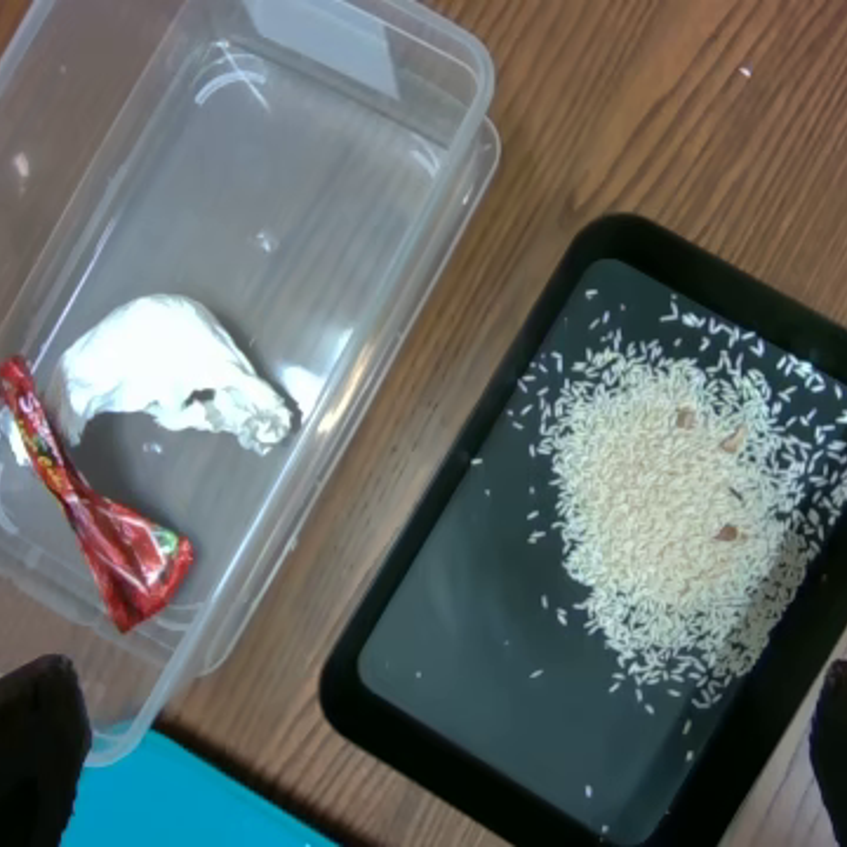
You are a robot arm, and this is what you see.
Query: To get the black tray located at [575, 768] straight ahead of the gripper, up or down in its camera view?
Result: Down.
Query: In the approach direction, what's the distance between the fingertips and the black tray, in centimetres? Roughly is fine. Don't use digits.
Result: Twenty centimetres.
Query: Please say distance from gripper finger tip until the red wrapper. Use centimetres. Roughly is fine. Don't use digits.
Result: Thirty-two centimetres.
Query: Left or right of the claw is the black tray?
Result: Right.
